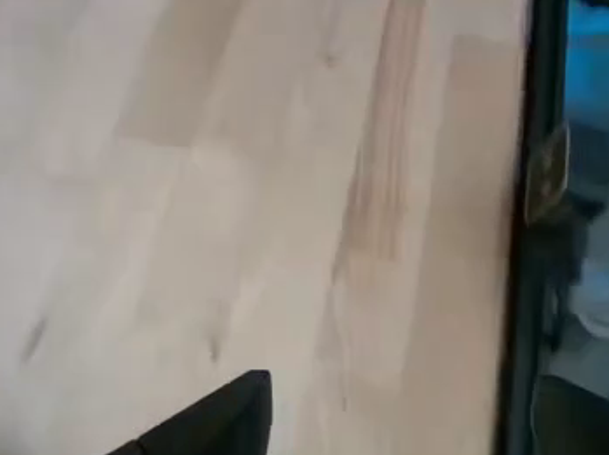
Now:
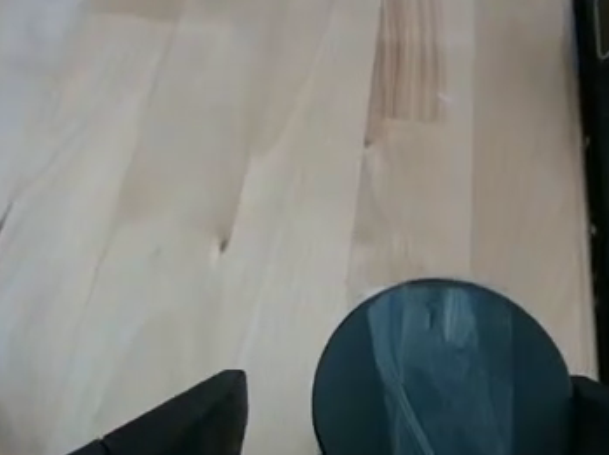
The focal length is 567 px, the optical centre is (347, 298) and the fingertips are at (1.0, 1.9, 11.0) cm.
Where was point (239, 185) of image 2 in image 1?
[230, 304]
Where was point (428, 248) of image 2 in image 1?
[372, 367]
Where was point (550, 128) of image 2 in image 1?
[484, 267]
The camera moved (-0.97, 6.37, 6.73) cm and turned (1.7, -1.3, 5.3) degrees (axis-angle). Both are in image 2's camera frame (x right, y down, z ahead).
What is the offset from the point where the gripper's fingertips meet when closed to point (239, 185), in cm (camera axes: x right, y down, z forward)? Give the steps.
Same point in image 1: (230, 304)
Lens distortion: small
Without the rotation = (230, 304) rotated by (-1.7, 1.3, -5.3) degrees = (245, 331)
Parallax in y = 331 - 185 = 146 px
Pixels from centre = 331 - 298 = 33 px
Depth = (focal length * move down - pixels from centre * move ahead) / parallax = (567 * 6.37 - 33 * 6.73) / 146 = (3611.79 - 222.09) / 146 = 3389.7 / 146 = 23.2 cm
Right of the camera = (x - centre x) * depth / focal length = (239 - 347) * 23.2 / 567 = -4.4 cm
Down from the camera = (y - centre y) * depth / focal length = (185 - 298) * 23.2 / 567 = -4.6 cm
Offset = (right, down, depth) - fingertips = (-4.4, -4.6, 23.2) - (1.0, 1.9, 11.0) = (-5.4, -6.5, 12.2) cm
Between the fingers? no
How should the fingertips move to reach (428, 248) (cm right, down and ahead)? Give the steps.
Same point in image 1: (372, 367)
Lens distortion: small
Without the rotation = (372, 367) rotated by (-1.7, 1.3, -5.3) degrees = (392, 381)
Parallax in y = 381 - 248 = 133 px
Pixels from centre = 381 - 298 = 83 px
Depth = (focal length * move down - pixels from centre * move ahead) / parallax = (567 * 6.37 - 83 * 6.73) / 133 = (3611.79 - 558.59) / 133 = 3053.2 / 133 = 23.0 cm
Right of the camera = (x - centre x) * depth / focal length = (428 - 347) * 23.0 / 567 = 3.3 cm
Down from the camera = (y - centre y) * depth / focal length = (248 - 298) * 23.0 / 567 = -2.0 cm
Offset = (right, down, depth) - fingertips = (3.3, -2.0, 23.0) - (1.0, 1.9, 11.0) = (2.3, -3.9, 12.0) cm
Between the fingers? no
